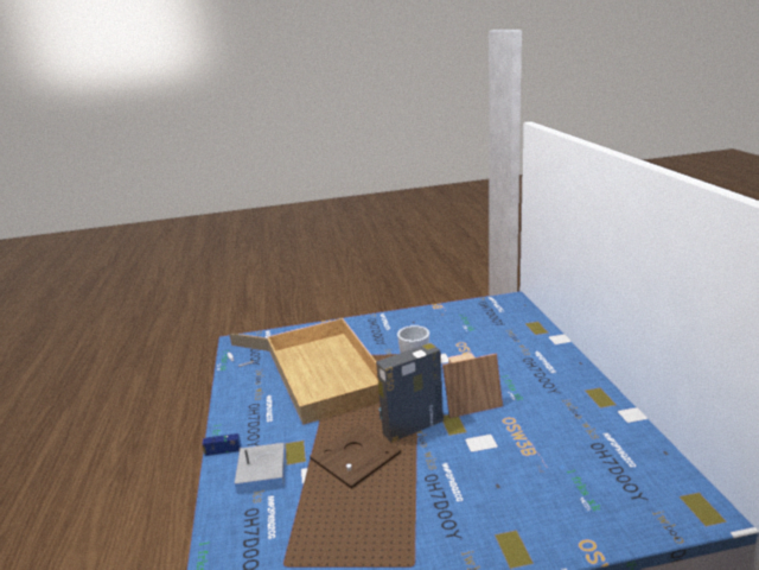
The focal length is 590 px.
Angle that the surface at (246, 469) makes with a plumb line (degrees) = 89
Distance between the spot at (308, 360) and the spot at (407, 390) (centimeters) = 40
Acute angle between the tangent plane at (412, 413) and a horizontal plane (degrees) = 90
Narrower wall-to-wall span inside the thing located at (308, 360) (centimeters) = 20
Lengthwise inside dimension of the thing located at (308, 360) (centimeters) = 33
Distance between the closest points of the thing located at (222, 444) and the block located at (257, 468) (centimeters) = 2
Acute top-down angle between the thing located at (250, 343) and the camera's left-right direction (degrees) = 22
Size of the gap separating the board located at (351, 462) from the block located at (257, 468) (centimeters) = 5
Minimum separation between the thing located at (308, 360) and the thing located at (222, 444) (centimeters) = 13
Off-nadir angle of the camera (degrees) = 66
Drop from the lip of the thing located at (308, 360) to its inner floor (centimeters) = 4
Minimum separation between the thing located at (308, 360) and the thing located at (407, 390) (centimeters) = 10
